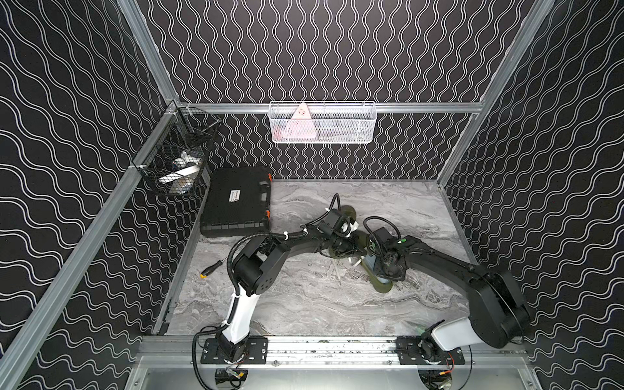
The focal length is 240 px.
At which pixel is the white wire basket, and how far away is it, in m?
(286, 128), 0.895 m
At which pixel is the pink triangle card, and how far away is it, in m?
(301, 127), 0.884 m
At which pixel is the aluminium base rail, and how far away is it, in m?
(376, 350), 0.771 m
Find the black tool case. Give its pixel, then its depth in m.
(238, 201), 1.049 m
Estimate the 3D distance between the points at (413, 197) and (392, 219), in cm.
17.8
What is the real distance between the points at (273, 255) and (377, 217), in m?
0.458
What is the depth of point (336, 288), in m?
0.890
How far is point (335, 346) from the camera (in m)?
0.774
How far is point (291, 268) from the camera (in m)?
0.941
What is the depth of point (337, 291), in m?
0.884
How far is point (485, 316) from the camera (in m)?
0.447
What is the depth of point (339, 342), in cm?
78.5
